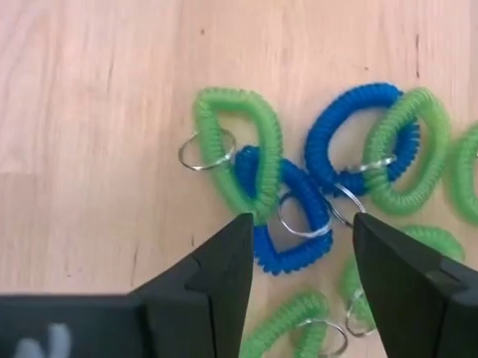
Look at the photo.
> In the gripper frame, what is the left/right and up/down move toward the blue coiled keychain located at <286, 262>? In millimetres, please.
Left: 4 mm and down: 24 mm.
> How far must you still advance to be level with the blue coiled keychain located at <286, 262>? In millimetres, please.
Approximately 20 mm.
